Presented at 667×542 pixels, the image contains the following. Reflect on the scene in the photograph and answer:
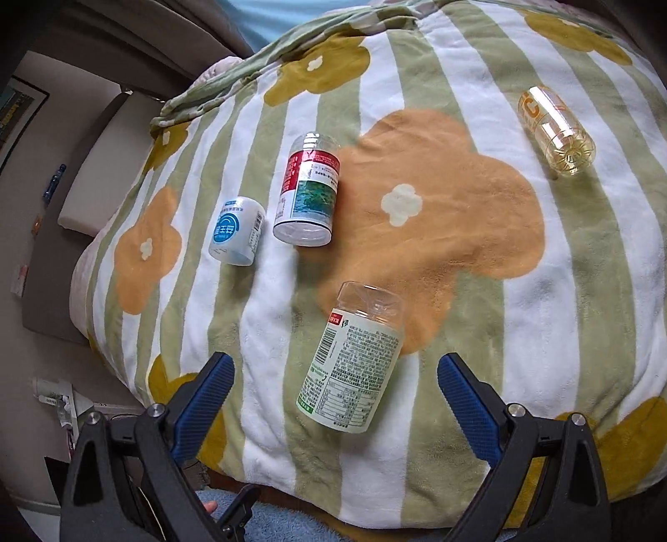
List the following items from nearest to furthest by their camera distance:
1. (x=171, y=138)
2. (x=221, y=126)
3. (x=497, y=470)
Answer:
1. (x=497, y=470)
2. (x=221, y=126)
3. (x=171, y=138)

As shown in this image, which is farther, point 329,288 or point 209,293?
point 209,293

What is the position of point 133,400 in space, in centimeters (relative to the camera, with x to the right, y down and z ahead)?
(-73.7, 42.4, 65.5)

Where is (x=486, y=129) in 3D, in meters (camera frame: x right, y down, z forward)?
(0.167, -0.169, 0.205)

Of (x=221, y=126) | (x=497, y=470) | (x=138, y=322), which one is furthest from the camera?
(x=221, y=126)

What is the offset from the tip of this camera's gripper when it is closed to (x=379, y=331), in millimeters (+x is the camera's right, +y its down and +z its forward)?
(30, -4, 44)

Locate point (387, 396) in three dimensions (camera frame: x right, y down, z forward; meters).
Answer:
(0.046, 0.096, 0.201)

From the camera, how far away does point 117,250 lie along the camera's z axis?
1.540ft

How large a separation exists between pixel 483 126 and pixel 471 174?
74mm

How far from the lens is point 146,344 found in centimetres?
40.0

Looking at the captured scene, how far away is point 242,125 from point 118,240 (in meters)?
0.432

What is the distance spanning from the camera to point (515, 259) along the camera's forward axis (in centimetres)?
17.2

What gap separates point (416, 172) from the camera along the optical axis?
242mm

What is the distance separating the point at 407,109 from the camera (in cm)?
26.6

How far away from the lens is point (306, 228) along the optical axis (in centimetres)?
23.9

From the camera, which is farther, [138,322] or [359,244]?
[138,322]

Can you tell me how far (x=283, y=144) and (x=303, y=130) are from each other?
4.0 centimetres

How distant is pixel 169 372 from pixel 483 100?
591 mm

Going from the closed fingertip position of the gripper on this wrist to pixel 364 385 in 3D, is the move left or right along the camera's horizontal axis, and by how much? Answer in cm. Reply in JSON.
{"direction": "right", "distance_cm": 2.0}

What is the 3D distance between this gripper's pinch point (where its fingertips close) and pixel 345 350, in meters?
0.045

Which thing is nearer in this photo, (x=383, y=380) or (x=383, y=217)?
(x=383, y=380)

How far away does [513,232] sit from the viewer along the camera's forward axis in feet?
0.579

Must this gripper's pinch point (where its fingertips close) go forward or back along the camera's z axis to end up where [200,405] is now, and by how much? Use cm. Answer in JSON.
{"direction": "back", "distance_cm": 5.0}

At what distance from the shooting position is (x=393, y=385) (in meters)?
0.202

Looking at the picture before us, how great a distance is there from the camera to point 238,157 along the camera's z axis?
16.07 inches

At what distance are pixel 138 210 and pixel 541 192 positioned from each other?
2.669ft

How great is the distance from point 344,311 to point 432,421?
114 millimetres
